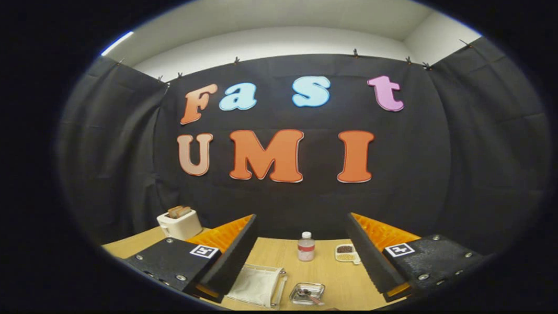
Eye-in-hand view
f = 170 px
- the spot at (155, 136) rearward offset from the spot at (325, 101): 10.2 inches.
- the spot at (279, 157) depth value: 30.1 inches.
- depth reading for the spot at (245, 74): 32.4 inches.
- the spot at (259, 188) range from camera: 31.2 inches.
